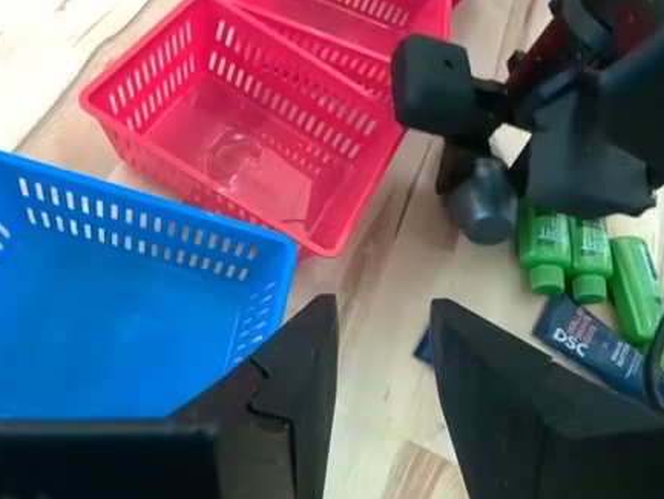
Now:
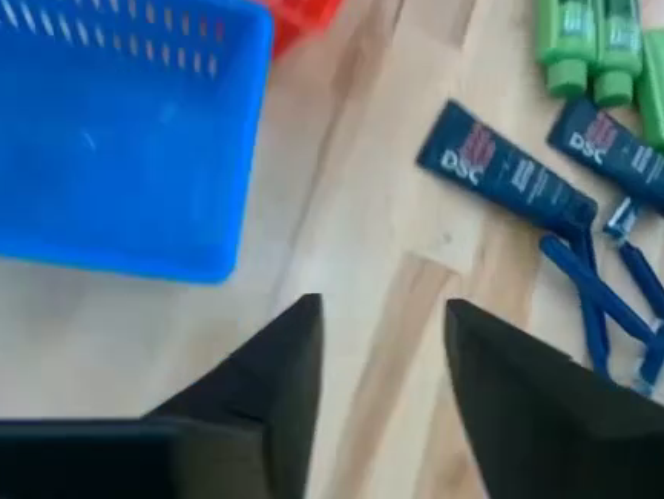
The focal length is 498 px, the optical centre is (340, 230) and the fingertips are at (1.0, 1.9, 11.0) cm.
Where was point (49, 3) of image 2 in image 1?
[120, 228]
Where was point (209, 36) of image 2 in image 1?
[243, 255]
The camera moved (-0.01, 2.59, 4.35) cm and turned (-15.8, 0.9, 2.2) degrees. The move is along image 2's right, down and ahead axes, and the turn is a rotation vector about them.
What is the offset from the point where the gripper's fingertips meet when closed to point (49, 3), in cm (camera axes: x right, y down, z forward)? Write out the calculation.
Match in image 1: (120, 228)
Lens distortion: small
Corrected for the turn = (120, 228) rotated by (15.8, -0.9, -2.2) degrees = (99, 96)
Shift in y = 96 - 3 = 93 px
Pixels from centre = 96 - 230 = -134 px
Depth = (focal length * move down - pixels from centre * move ahead) / shift = (498 * 2.59 - (-134) * 4.35) / 93 = (1289.82 - (-582.9)) / 93 = 1872.72 / 93 = 20.1 cm
Right of the camera: about -11.9 cm
Down from the camera: about -9.3 cm
From the fingertips = (right, down, depth) - fingertips = (-11.9, -9.3, 20.1) - (1.0, 1.9, 11.0) = (-12.9, -11.2, 9.1) cm
If I closed now, would that point be between the fingertips? no
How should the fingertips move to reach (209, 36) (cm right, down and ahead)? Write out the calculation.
Match in image 1: (243, 255)
Lens distortion: small
Corrected for the turn = (243, 255) rotated by (15.8, -0.9, -2.2) degrees = (231, 120)
Shift in y = 120 - 36 = 84 px
Pixels from centre = 120 - 230 = -110 px
Depth = (focal length * move down - pixels from centre * move ahead) / shift = (498 * 2.59 - (-110) * 4.35) / 84 = (1289.82 - (-478.5)) / 84 = 1768.32 / 84 = 21.1 cm
Right of the camera = (x - centre x) * depth / focal length = (209 - 340) * 21.1 / 498 = -5.6 cm
Down from the camera = (y - centre y) * depth / focal length = (36 - 230) * 21.1 / 498 = -8.2 cm
From the fingertips = (right, down, depth) - fingertips = (-5.6, -8.2, 21.1) - (1.0, 1.9, 11.0) = (-6.6, -10.1, 10.1) cm
If I closed now, would that point be between the fingertips? no
